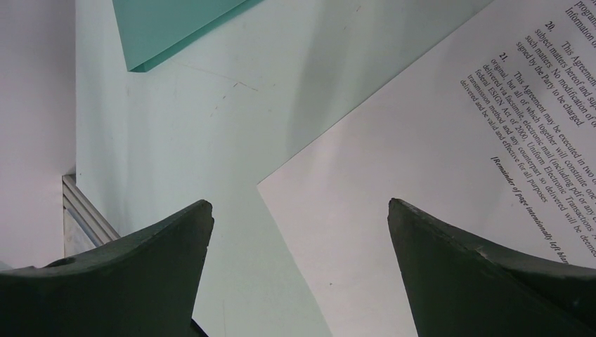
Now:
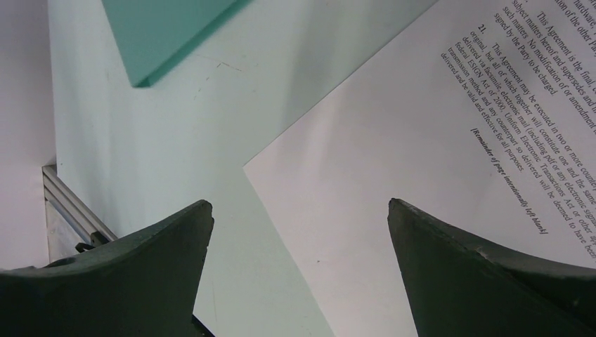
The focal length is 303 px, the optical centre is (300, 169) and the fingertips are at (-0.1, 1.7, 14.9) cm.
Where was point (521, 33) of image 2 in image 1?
[545, 62]
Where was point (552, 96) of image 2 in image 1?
[578, 127]
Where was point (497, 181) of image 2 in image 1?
[518, 211]
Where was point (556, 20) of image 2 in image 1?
[582, 50]
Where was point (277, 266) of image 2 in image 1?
[289, 286]
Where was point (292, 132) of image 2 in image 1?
[307, 153]
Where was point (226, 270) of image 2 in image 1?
[237, 288]
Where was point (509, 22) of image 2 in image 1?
[531, 51]
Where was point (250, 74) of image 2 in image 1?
[266, 94]
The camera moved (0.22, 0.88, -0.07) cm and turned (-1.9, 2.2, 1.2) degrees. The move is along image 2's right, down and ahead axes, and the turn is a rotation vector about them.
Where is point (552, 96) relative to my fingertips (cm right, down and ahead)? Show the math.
In image 1: (578, 127)
Lens distortion: small
Corrected for the turn = (578, 127) rotated by (1.9, -2.2, -1.2) degrees = (558, 113)
Disparity in y = 113 - 96 = 17 px
Pixels from centre = 113 - 169 = -56 px
Depth = (focal length * move down - pixels from centre * move ahead) / disparity = (303 * 0.88 - (-56) * (-0.07)) / 17 = (266.64 - 3.92) / 17 = 262.72 / 17 = 15.5 cm
Right of the camera ~ 13.1 cm
Down from the camera ~ -3.8 cm
From the fingertips = (right, down, depth) - fingertips = (13.1, -3.8, 15.5) - (-0.1, 1.7, 14.9) = (13.2, -5.5, 0.6) cm
Is that point where the fingertips would close? no
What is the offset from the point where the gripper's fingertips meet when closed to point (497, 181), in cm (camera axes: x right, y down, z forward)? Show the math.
In image 1: (518, 211)
Lens distortion: small
Corrected for the turn = (518, 211) rotated by (1.9, -2.2, -1.2) degrees = (501, 196)
Disparity in y = 196 - 181 = 15 px
Pixels from centre = 196 - 169 = 27 px
Depth = (focal length * move down - pixels from centre * move ahead) / disparity = (303 * 0.88 - 27 * (-0.07)) / 15 = (266.64 - (-1.89)) / 15 = 268.53 / 15 = 17.9 cm
Right of the camera ~ 11.8 cm
Down from the camera ~ 0.7 cm
From the fingertips = (right, down, depth) - fingertips = (11.8, 0.7, 17.9) - (-0.1, 1.7, 14.9) = (11.9, -1.0, 3.0) cm
Is that point where the fingertips would close? no
